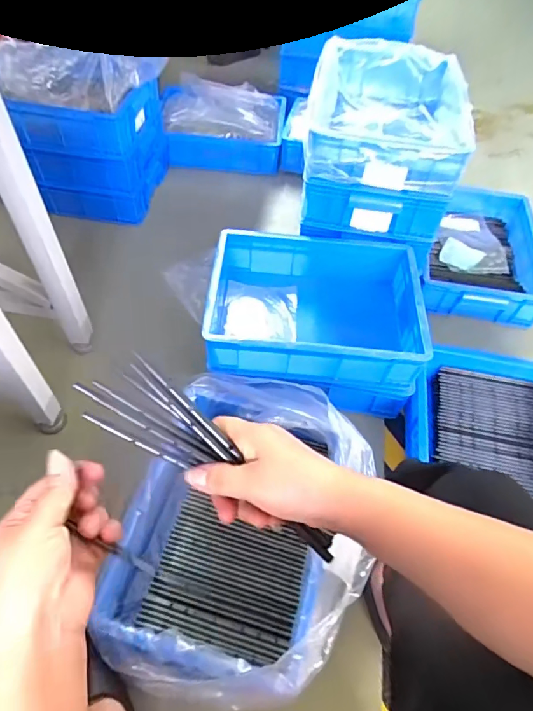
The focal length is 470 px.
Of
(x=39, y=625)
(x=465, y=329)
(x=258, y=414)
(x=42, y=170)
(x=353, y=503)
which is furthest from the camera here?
(x=465, y=329)

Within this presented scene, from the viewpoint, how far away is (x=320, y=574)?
0.693 m

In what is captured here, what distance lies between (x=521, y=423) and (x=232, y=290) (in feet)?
2.184

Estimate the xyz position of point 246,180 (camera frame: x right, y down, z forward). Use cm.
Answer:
(-6.5, -56.9, 153.3)

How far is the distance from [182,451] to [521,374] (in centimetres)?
91.0

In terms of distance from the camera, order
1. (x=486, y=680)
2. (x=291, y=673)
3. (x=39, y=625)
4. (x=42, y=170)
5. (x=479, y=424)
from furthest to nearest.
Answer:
(x=42, y=170), (x=479, y=424), (x=291, y=673), (x=486, y=680), (x=39, y=625)

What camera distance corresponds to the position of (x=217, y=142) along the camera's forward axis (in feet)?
4.888

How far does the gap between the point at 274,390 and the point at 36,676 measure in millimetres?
632

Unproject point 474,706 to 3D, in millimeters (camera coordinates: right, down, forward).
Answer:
(174, 293, 393)

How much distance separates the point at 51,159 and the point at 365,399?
3.037 ft

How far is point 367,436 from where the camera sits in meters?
0.978

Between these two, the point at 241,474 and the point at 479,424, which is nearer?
the point at 241,474

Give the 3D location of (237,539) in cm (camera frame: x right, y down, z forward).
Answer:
(-4.7, 30.2, 77.1)

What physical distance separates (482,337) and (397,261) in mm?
564

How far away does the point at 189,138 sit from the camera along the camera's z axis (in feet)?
4.829

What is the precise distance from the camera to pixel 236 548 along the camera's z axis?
2.518 feet

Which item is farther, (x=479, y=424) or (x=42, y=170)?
(x=42, y=170)

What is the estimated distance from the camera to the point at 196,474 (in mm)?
363

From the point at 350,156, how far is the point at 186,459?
0.758 metres

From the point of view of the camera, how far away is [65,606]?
0.304 metres

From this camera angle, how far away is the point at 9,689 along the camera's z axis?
0.880ft

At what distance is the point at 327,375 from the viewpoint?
89.9 centimetres

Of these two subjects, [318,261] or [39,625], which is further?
[318,261]
